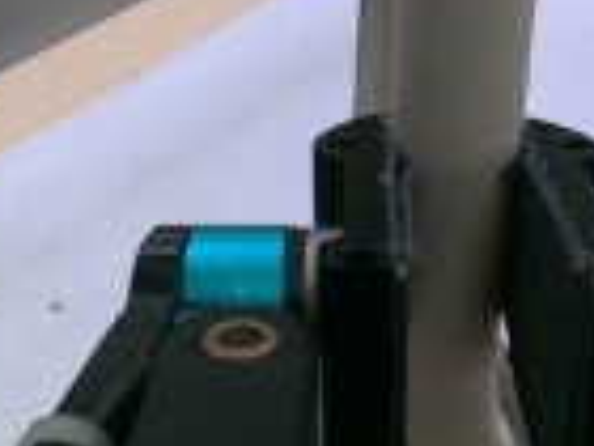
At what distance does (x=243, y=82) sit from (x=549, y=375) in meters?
0.403

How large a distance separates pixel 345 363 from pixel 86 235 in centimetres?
33.6

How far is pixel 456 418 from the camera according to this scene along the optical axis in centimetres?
10.5

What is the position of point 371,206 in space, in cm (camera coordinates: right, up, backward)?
(0.7, 0.2, -8.5)

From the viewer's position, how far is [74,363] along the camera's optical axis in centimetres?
35.7

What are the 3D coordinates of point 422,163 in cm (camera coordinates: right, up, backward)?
(1.3, 0.6, -9.7)

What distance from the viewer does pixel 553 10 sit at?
52.3 centimetres

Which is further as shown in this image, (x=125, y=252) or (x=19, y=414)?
(x=125, y=252)

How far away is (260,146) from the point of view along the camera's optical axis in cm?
44.0

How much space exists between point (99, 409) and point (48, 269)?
1.080 feet

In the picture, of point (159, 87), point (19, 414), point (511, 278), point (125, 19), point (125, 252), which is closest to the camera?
point (511, 278)

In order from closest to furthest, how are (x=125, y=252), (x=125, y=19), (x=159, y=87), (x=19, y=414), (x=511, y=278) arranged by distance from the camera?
(x=511, y=278) → (x=19, y=414) → (x=125, y=252) → (x=159, y=87) → (x=125, y=19)

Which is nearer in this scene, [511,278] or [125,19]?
[511,278]

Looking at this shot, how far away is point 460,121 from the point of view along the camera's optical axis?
9.4 centimetres

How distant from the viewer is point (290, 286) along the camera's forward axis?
83 millimetres

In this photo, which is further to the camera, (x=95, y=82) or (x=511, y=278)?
(x=95, y=82)

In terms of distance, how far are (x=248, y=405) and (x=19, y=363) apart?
312 millimetres

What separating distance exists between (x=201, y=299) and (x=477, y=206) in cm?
3.2

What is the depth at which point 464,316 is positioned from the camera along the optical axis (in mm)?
102

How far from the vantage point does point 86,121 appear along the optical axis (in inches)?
17.81

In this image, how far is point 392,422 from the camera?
80 mm

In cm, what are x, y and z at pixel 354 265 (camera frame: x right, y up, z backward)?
(0.5, -0.3, -7.7)
